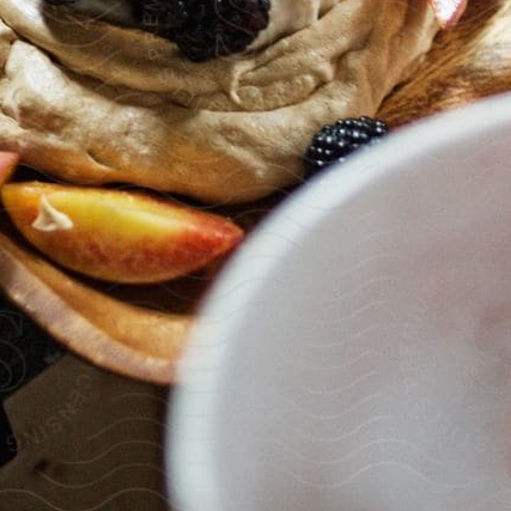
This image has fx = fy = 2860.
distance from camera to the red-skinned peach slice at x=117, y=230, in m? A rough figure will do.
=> 0.56 m
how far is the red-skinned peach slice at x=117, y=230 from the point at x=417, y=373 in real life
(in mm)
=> 140 mm
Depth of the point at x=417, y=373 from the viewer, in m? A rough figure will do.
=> 0.43 m
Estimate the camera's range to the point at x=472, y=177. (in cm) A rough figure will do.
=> 45 cm
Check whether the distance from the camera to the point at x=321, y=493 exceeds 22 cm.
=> yes
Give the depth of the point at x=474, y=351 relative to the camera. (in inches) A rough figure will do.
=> 17 in
